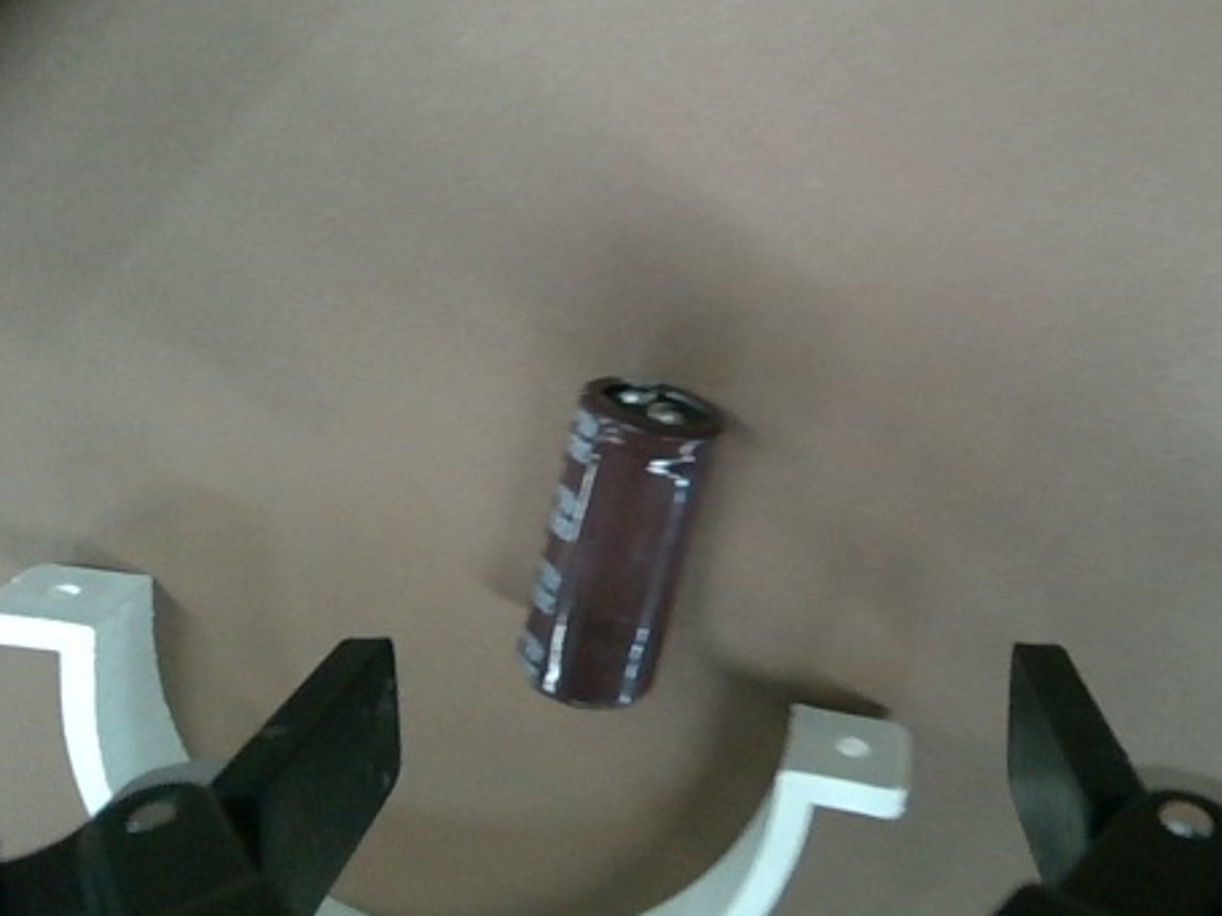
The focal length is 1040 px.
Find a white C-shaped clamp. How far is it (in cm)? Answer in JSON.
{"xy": [831, 780], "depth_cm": 21.0}
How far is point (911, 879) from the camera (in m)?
0.243
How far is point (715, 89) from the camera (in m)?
0.210
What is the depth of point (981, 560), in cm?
22.7
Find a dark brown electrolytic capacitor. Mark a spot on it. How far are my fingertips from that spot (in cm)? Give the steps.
Where the fingertips would meet: pixel (703, 700), depth ≈ 16.4 cm
Dark brown electrolytic capacitor: pixel (619, 538), depth ≈ 20.3 cm
Ahead = object depth - fingertip depth = 20.3 - 16.4 = 3.9 cm
Right of the fingertips ≈ -1.9 cm
Down from the fingertips ≈ -1.7 cm
Straight-line distance = √(ahead² + right² + down²) = √(3.9² + (-1.9)² + (-1.7)²) = 4.7 cm
